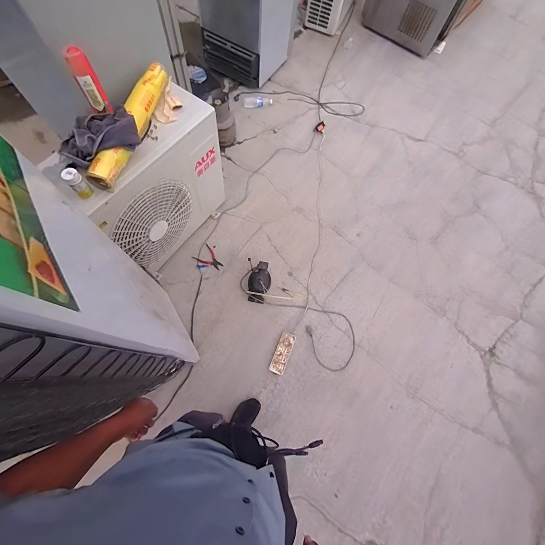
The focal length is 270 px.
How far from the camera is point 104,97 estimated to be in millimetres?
949

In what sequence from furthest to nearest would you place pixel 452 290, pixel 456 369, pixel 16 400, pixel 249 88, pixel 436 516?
pixel 249 88 → pixel 452 290 → pixel 456 369 → pixel 436 516 → pixel 16 400

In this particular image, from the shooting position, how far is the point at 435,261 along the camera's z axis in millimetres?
1797

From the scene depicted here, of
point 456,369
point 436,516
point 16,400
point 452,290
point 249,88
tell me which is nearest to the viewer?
point 16,400

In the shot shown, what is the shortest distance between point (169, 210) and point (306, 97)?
1759 mm

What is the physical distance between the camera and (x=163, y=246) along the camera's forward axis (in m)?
1.437

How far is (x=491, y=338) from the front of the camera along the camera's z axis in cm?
166.2

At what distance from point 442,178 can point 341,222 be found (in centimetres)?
95.3

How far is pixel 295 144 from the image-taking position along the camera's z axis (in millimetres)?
2049

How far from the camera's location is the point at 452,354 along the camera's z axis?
1.586 m

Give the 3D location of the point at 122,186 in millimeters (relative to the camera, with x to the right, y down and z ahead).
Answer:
(-557, -320, 993)

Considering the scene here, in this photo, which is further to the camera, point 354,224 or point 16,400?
point 354,224

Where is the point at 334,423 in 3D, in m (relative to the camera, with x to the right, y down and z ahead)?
(0.330, 0.792, 1.401)

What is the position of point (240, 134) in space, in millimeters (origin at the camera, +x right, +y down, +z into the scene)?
(-247, -1065, 2045)

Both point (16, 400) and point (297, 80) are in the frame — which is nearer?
point (16, 400)

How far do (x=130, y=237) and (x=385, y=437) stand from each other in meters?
1.616

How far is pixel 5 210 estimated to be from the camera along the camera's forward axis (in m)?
0.403

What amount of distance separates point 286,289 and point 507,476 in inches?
58.71

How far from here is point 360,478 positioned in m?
1.337

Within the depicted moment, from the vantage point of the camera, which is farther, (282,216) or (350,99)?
(350,99)

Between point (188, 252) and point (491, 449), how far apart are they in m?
2.005

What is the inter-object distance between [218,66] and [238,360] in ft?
7.764

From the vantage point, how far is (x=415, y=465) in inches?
53.96
